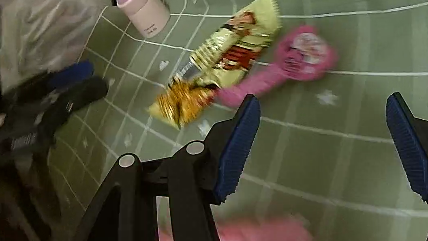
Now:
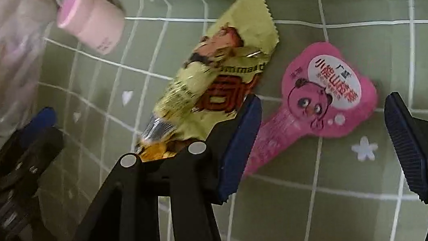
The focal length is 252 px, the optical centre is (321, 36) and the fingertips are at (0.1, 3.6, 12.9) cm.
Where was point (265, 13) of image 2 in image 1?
[273, 8]
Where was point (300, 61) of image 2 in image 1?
[290, 37]
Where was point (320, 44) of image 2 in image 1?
[305, 28]
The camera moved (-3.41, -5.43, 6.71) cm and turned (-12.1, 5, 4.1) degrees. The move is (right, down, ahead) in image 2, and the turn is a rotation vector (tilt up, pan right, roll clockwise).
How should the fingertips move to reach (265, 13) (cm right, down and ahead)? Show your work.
Same point in image 1: (273, 8)
Lens distortion: small
Without the rotation = (273, 8) rotated by (12.1, -5, -4.1) degrees = (243, -45)
Shift in y = -45 − 13 = -58 px
Pixels from centre = -45 − 36 = -81 px
Depth = (focal length × move down − pixels from centre × move ahead) ÷ shift = (252 × (-5.43) − (-81) × 6.71) ÷ (-58) = (-1368.36 − (-543.51)) ÷ (-58) = -824.85 ÷ (-58) = 14.2 cm
Right of the camera = (x − centre x) × depth ÷ focal length = (265 − 321) × 14.2 ÷ 252 = -3.2 cm
Down from the camera = (y − centre y) × depth ÷ focal length = (13 − 36) × 14.2 ÷ 252 = -1.3 cm
From the fingertips = (right, down, depth) − fingertips = (-3.2, -1.3, 14.2) − (0.1, 3.6, 12.9) = (-3.3, -4.9, 1.3) cm
Would closing now pinch that exact spot? no
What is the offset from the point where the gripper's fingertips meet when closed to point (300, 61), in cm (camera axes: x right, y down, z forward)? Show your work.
Same point in image 1: (290, 37)
Lens distortion: small
Without the rotation = (290, 37) rotated by (12.1, -5, -4.1) degrees = (265, -14)
Shift in y = -14 − 61 = -75 px
Pixels from centre = -14 − 36 = -50 px
Depth = (focal length × move down − pixels from centre × move ahead) ÷ shift = (252 × (-5.43) − (-50) × 6.71) ÷ (-75) = (-1368.36 − (-335.5)) ÷ (-75) = -1032.86 ÷ (-75) = 13.8 cm
Right of the camera = (x − centre x) × depth ÷ focal length = (300 − 321) × 13.8 ÷ 252 = -1.2 cm
Down from the camera = (y − centre y) × depth ÷ focal length = (61 − 36) × 13.8 ÷ 252 = 1.4 cm
From the fingertips = (right, down, depth) − fingertips = (-1.2, 1.4, 13.8) − (0.1, 3.6, 12.9) = (-1.3, -2.2, 0.9) cm
Would closing now pinch that exact spot? no
